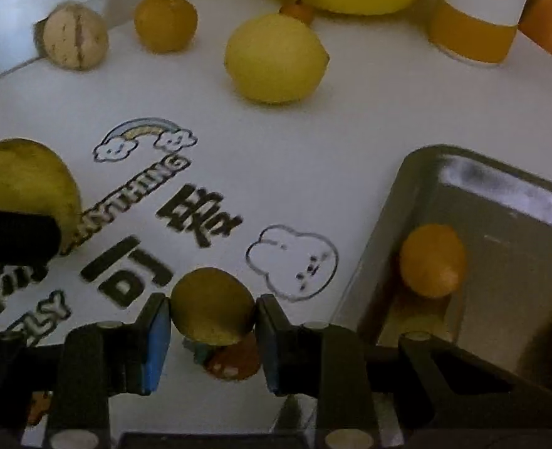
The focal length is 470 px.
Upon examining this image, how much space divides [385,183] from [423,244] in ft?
0.220

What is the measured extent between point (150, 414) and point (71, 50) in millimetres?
243

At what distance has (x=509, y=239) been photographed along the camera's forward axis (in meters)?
0.231

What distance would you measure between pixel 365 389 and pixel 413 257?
0.127 meters

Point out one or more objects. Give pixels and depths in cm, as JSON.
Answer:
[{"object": "small round yellow fruit", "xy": [212, 305], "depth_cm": 13.1}, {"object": "small orange", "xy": [432, 261], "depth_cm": 18.9}, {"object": "tray", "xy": [539, 201], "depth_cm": 24.4}]

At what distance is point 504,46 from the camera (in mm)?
355

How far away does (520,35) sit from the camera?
17.48 inches

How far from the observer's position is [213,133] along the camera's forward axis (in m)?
0.265

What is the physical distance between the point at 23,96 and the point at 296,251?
0.687 ft

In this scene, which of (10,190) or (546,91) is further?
(546,91)

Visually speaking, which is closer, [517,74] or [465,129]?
[465,129]

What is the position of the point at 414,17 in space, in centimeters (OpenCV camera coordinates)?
(14.4, -20.2, 42.3)

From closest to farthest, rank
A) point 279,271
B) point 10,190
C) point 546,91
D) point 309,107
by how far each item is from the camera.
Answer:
1. point 10,190
2. point 279,271
3. point 309,107
4. point 546,91

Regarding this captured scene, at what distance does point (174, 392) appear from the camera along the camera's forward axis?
0.161m

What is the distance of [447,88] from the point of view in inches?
13.24

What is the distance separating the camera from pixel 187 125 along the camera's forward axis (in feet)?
0.878

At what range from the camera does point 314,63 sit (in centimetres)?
26.7

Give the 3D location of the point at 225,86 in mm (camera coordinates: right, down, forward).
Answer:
(-33, -91, 300)
